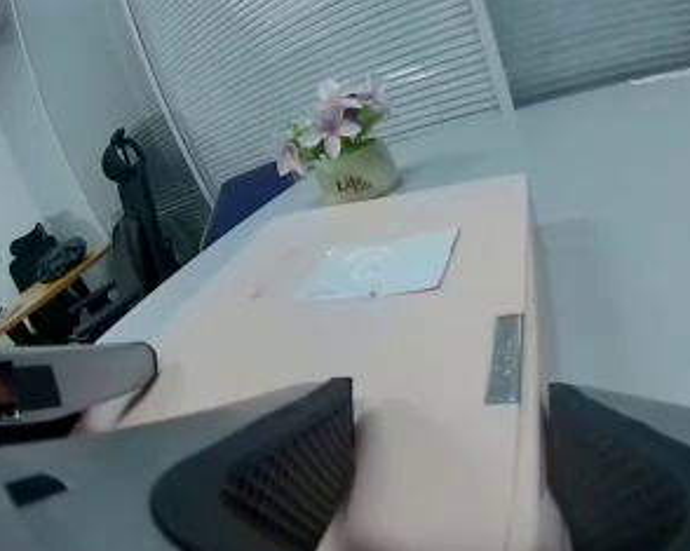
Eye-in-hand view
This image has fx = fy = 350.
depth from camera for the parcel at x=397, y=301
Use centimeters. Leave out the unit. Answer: 14
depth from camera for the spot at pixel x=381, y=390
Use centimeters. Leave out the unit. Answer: 12
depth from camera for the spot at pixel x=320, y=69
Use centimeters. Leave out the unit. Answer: 82
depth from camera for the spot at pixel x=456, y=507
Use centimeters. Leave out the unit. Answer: 8
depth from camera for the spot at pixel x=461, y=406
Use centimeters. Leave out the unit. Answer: 10
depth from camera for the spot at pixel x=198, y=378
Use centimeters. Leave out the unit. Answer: 16
